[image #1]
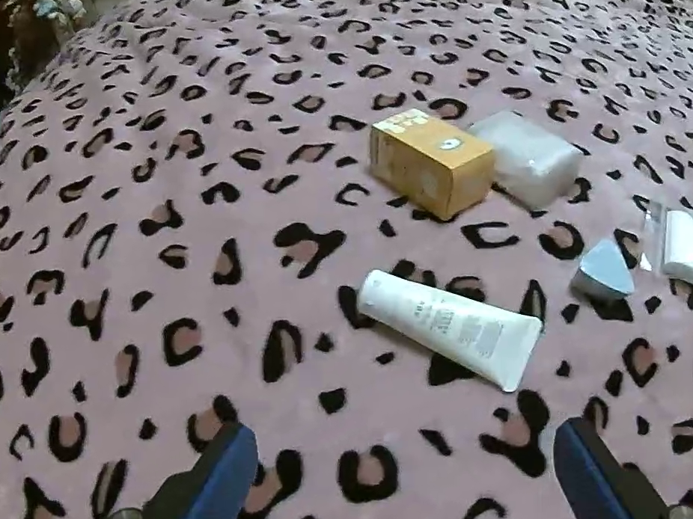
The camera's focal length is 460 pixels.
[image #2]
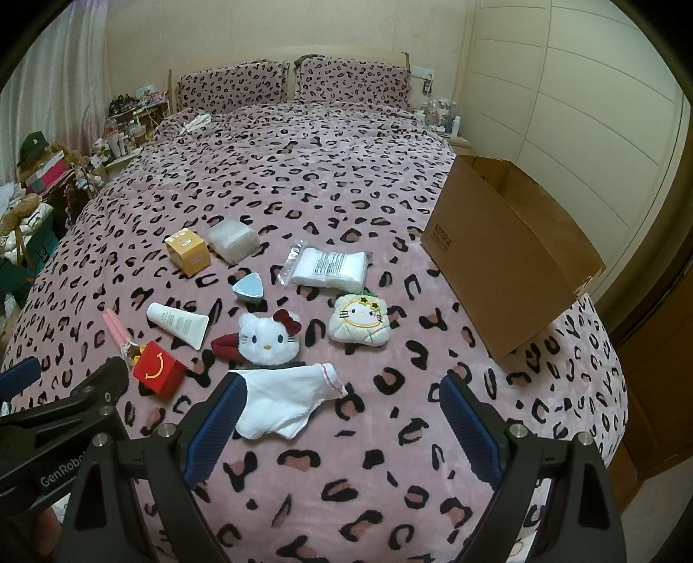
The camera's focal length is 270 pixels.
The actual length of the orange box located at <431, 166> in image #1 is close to 0.10 m.
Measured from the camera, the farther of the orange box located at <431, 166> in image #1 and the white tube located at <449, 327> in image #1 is the orange box.
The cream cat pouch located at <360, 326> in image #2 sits 0.31 m from the camera.
